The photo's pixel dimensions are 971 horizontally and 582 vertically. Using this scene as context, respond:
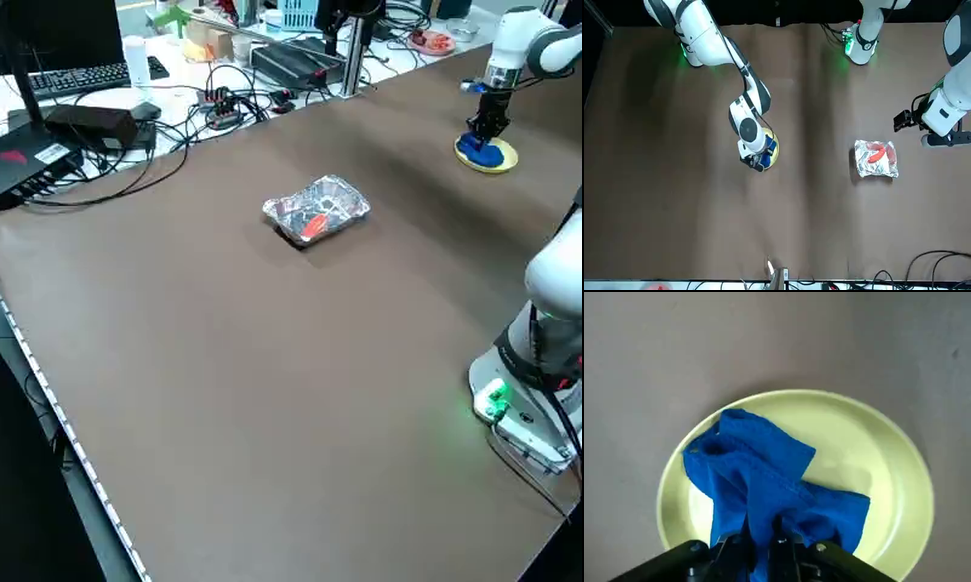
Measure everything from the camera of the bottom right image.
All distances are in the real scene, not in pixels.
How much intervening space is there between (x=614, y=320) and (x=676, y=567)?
143 mm

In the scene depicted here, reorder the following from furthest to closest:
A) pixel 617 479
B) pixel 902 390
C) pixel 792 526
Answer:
pixel 617 479 > pixel 902 390 > pixel 792 526

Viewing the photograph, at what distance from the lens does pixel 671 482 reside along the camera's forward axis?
0.16m

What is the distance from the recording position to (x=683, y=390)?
15.1 cm

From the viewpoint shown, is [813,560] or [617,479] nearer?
[813,560]

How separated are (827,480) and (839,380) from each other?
6.6cm

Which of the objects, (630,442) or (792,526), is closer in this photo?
(792,526)

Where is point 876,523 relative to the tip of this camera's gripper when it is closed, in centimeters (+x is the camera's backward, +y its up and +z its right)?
(-1.4, -0.8, 8.1)

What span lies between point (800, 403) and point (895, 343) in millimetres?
68

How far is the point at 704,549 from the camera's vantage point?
104 millimetres

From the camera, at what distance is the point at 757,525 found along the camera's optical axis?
11.5cm

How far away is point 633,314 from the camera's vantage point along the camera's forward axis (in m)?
0.14

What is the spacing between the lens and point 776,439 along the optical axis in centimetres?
13.1

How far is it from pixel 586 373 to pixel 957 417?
0.24 metres

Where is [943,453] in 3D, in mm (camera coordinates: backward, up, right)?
(-162, -11, 115)

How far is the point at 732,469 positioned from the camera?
0.432 ft

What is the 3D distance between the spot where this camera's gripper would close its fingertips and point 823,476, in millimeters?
49

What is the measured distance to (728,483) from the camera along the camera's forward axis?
0.14 m

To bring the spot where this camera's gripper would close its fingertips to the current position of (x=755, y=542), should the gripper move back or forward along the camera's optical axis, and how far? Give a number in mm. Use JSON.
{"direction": "back", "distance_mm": 42}

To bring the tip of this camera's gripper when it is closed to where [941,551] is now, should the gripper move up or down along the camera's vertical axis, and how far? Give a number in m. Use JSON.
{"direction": "down", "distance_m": 0.037}

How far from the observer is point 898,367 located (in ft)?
0.48

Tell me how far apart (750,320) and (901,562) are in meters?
0.20

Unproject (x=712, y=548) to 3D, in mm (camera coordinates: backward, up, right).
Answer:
(-104, -50, -30)

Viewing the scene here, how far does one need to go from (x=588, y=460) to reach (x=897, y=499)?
0.22 meters

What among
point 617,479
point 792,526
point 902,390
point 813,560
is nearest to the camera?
point 813,560

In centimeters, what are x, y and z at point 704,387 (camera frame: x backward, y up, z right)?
(-15.0, 3.2, -4.7)
